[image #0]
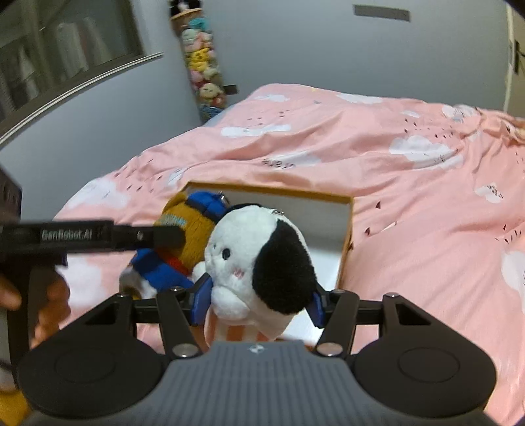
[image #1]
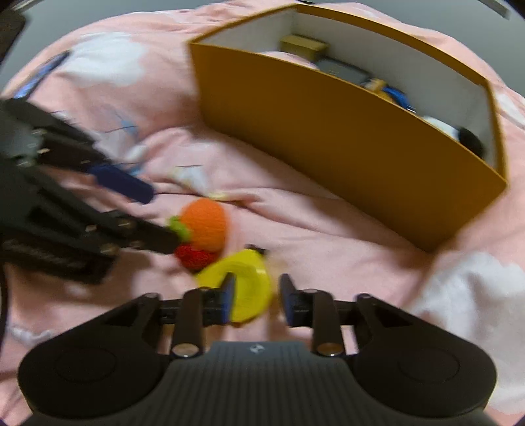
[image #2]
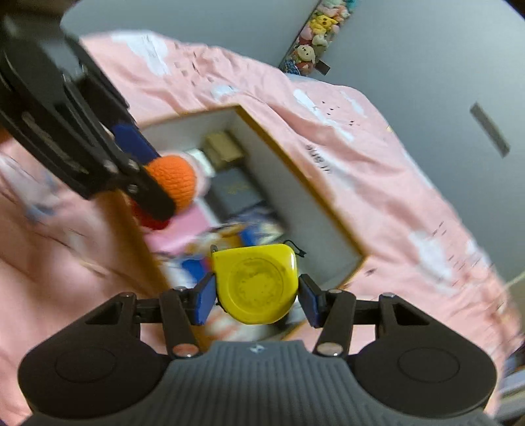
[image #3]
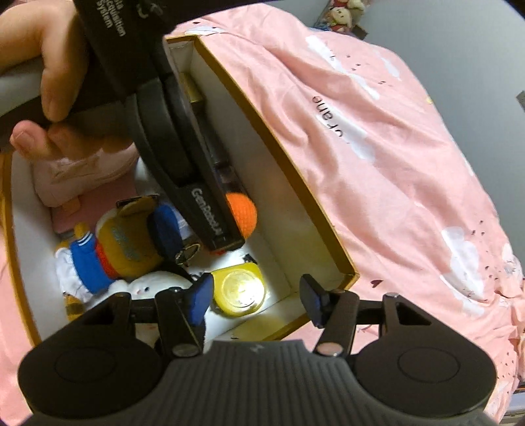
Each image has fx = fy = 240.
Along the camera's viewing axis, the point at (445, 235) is 0.349 m out.
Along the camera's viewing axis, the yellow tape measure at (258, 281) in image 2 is 0.129 m out.
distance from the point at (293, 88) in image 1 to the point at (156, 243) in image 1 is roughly 0.141 m
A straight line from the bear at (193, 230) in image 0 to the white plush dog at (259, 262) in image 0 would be 0.104 m long.
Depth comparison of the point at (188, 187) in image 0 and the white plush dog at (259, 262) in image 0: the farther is the point at (188, 187) in image 0.
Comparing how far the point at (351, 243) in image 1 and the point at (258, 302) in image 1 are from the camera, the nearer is the point at (258, 302) in image 1.
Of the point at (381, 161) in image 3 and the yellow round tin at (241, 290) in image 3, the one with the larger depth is the point at (381, 161) in image 3.
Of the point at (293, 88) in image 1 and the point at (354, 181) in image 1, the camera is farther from the point at (354, 181) in image 1.
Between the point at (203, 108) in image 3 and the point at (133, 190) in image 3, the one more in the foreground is the point at (133, 190) in image 3.
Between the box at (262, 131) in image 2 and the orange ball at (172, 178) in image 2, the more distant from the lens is the box.
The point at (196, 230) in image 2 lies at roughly 0.318 m from the camera.
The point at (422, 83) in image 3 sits 1.219 m from the camera.
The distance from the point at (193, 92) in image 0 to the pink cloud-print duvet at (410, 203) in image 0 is 2.062 m.
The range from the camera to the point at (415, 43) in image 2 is 1.152 m.
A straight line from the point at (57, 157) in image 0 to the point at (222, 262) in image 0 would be 1.487 m long.
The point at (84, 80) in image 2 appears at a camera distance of 0.101 m.
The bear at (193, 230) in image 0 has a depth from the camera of 0.200 m.
